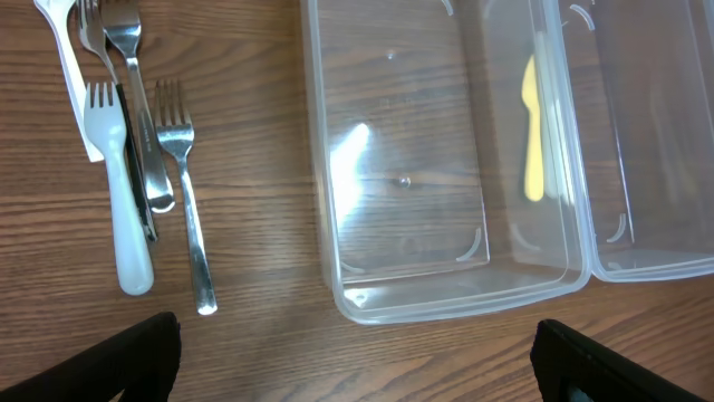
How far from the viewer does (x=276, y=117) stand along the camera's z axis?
303 millimetres

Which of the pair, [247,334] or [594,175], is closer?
[247,334]

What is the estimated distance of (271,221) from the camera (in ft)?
0.956

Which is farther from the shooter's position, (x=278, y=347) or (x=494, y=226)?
(x=494, y=226)

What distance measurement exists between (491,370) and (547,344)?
0.278 metres

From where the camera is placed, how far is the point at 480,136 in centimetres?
35.6

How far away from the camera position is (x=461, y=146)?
349 mm

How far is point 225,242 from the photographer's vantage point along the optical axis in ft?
0.918

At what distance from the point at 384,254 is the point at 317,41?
0.627ft

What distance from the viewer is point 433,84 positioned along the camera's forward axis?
1.147 feet

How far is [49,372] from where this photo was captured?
0.063 m

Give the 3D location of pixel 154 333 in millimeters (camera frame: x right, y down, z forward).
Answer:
(-47, 30, 83)

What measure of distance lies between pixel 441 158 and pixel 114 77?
0.907 feet

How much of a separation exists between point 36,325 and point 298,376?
0.182 metres

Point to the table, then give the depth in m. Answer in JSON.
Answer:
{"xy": [258, 336], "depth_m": 0.278}

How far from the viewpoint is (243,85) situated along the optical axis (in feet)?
0.981

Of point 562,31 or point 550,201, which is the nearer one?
point 550,201

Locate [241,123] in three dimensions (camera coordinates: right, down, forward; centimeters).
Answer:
(-9.5, -6.4, 29.5)
